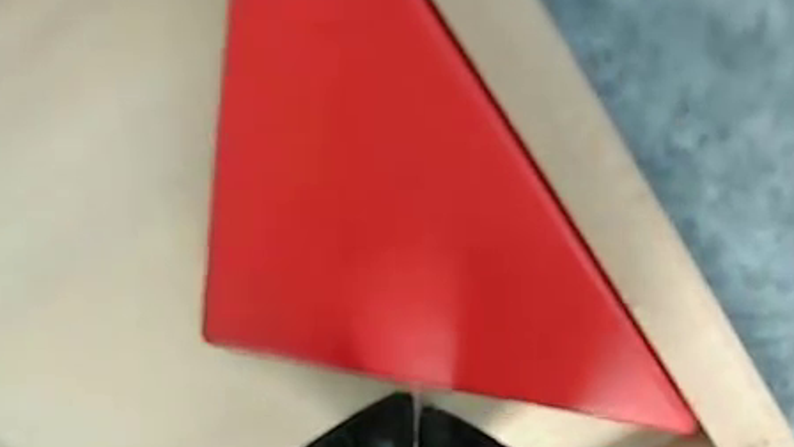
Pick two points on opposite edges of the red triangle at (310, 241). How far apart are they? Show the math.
Actual size ≈ 4.7 cm
Edges: (206, 308), (504, 119)
Size in pixels = √((504 - 206)² + (308 - 119)²) = 353 px
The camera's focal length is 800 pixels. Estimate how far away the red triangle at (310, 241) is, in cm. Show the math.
Depth = focal length · actual size / size in pixels = 800 · 4.7 / 353 = 10.7 cm
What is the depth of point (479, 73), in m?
0.096
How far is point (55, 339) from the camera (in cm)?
11.2
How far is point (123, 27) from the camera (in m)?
0.095
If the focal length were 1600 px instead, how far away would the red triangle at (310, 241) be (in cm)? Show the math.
Depth = focal length · actual size / size in pixels = 1600 · 4.7 / 353 = 21.3 cm
